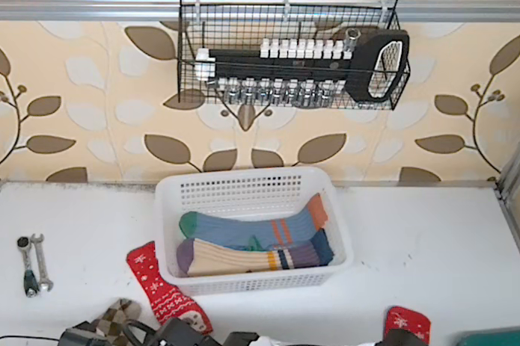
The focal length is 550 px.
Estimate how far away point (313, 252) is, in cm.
107.3
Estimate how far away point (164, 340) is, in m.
0.717
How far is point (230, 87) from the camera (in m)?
0.885
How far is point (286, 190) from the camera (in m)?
1.140
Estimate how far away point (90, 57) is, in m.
1.021
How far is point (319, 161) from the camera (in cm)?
120.9
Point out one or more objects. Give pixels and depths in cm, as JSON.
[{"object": "blue striped sock", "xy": [312, 216], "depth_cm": 109.5}, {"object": "white plastic basket", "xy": [218, 231], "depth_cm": 112.9}, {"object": "silver wrench", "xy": [37, 241], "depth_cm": 113.3}, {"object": "black socket set holder", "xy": [375, 63], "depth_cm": 85.1}, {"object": "green handled ratchet wrench", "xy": [32, 286], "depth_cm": 104.3}]
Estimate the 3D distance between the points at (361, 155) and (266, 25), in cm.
39.2
